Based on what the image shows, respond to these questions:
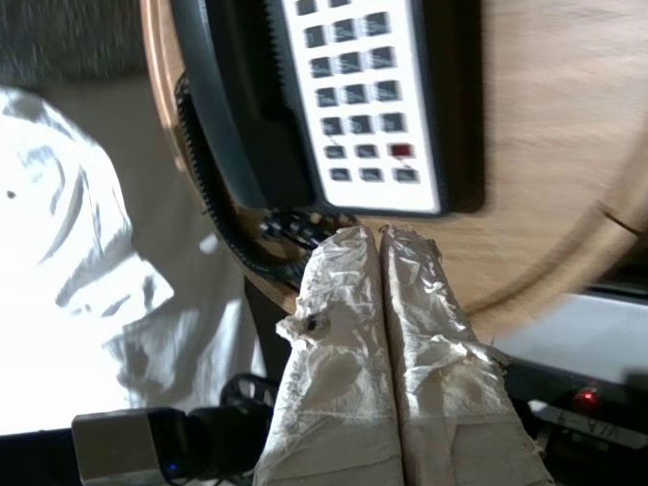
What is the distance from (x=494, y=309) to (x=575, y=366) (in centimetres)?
41.4

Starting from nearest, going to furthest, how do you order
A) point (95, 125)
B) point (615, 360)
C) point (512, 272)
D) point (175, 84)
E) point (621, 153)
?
point (621, 153), point (512, 272), point (175, 84), point (615, 360), point (95, 125)

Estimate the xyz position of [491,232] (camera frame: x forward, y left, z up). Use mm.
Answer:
(306, -84, 5)

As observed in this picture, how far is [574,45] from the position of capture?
10.16 inches

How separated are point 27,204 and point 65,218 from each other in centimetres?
4.7

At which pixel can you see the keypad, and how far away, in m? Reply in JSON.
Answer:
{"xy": [355, 64], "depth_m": 0.293}

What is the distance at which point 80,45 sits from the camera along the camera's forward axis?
71.9 cm

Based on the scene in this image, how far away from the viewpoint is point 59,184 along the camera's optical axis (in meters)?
0.742

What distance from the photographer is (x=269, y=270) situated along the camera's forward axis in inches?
17.47

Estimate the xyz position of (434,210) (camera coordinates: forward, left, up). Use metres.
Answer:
(0.299, -0.054, 0.015)

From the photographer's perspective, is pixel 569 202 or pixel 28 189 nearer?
pixel 569 202

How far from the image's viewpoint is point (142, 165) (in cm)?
81.5

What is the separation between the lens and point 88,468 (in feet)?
1.820

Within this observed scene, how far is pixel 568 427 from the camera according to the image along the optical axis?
686 millimetres

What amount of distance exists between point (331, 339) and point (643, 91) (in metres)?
0.209

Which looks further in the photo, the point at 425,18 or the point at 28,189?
the point at 28,189

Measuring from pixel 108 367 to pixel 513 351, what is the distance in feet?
1.744

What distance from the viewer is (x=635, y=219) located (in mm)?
250
